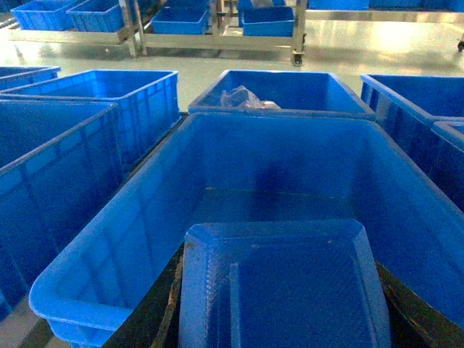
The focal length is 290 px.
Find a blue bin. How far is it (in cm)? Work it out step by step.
Location: (295, 283)
Edges: (182, 283), (380, 283)
Size in the image = 380 - 182 = 198 px
Physical size ≈ 4.6 cm
Distance = focal length · physical size / size in the image = 290 · 4.6 / 198 = 6.7 cm
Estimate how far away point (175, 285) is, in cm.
6.9
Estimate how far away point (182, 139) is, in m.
0.447
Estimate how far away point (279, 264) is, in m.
0.066
